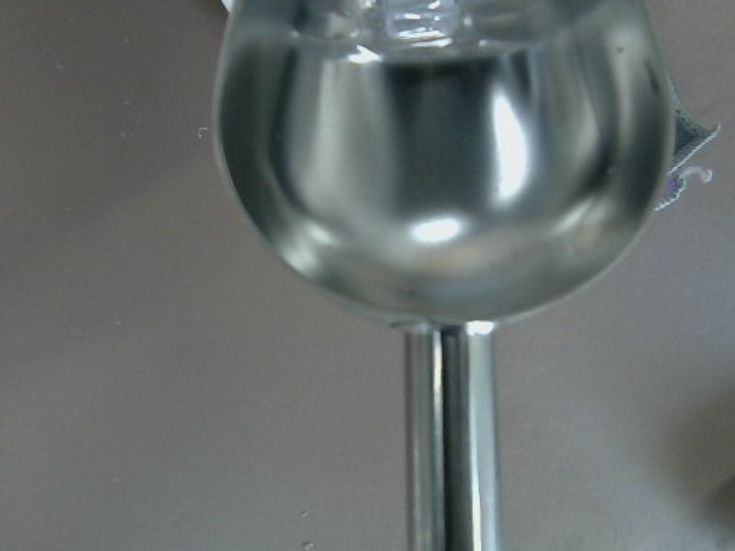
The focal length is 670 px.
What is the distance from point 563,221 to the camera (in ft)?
0.450

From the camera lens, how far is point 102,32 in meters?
0.282

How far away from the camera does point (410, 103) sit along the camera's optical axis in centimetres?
13.4

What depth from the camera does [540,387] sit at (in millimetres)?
365

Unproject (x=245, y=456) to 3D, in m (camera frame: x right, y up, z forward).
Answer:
(-0.065, -0.096, 0.361)

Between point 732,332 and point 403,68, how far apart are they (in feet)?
1.011

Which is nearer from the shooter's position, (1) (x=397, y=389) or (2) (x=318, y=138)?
(2) (x=318, y=138)

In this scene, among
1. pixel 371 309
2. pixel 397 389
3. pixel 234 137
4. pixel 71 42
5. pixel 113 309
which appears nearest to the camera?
pixel 371 309

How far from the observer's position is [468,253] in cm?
12.4

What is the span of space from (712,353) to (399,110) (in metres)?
0.309

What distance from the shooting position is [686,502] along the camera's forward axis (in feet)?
1.326

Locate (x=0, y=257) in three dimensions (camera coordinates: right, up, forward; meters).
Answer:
(-0.167, 0.008, 0.311)

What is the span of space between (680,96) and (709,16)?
0.037 m

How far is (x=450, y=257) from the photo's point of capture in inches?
4.84

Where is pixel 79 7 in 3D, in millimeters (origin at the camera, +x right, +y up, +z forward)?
(-119, 110, 278)

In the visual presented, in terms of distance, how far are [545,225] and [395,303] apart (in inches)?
1.47

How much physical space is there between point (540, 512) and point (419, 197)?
324mm

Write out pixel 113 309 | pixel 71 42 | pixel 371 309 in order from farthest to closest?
pixel 113 309 > pixel 71 42 > pixel 371 309

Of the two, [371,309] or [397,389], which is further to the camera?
[397,389]

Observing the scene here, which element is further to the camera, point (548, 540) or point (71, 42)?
point (548, 540)

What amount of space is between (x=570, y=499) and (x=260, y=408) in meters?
0.191

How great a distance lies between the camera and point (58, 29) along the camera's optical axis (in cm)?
28.0

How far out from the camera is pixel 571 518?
0.399 meters
